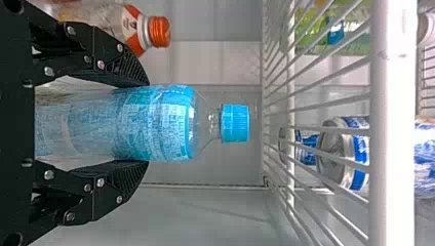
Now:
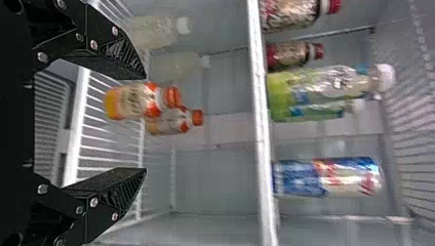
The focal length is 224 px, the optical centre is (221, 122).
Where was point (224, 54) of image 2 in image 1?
out of view
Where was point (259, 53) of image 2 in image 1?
out of view
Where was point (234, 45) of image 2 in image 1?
out of view
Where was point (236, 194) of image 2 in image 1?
[210, 156]
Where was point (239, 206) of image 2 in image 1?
[213, 173]
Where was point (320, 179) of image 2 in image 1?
out of view
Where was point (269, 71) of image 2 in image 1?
out of view
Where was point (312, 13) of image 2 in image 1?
out of view
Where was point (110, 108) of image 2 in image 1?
out of view
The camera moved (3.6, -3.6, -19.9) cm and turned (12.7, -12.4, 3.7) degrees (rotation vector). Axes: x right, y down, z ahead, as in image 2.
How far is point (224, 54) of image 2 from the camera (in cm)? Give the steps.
Match in image 1: out of view, so can't triangulate
Depth by eye ≈ 68.2 cm
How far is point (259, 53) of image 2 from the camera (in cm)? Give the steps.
Match in image 1: out of view, so can't triangulate
Depth by eye ≈ 29.6 cm
